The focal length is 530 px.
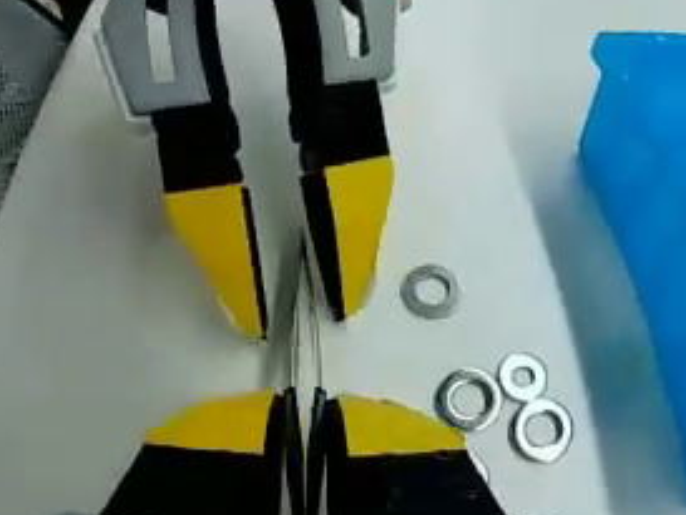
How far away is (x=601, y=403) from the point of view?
148mm

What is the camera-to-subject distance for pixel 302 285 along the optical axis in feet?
0.57

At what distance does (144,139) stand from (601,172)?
188 millimetres

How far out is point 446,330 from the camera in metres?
0.16

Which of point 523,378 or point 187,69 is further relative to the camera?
point 523,378

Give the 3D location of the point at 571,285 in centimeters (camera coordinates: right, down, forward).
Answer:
(7.8, 1.2, 17.2)

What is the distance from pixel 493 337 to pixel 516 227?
0.150ft

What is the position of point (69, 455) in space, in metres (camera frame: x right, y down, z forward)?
(-0.080, 0.064, 0.139)

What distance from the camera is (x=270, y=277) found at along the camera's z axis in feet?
0.58

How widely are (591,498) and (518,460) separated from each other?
26 mm

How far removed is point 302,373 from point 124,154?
0.402 feet

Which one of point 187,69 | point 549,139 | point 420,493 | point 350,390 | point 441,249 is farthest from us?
point 549,139

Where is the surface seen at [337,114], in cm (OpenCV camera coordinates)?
(-0.1, -3.9, 14.3)

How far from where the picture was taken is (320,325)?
0.17 m

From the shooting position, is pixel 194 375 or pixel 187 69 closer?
pixel 187 69

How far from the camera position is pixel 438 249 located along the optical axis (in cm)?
18.1

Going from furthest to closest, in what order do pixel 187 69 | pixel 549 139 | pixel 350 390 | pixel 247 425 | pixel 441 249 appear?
pixel 549 139 > pixel 441 249 > pixel 350 390 > pixel 187 69 > pixel 247 425

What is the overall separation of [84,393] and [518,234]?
15.6cm

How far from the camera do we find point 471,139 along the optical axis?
212 mm

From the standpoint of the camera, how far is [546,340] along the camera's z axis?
0.16 metres

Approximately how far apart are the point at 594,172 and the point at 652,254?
0.05 m

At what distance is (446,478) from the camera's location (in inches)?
3.21

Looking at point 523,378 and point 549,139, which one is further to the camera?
point 549,139
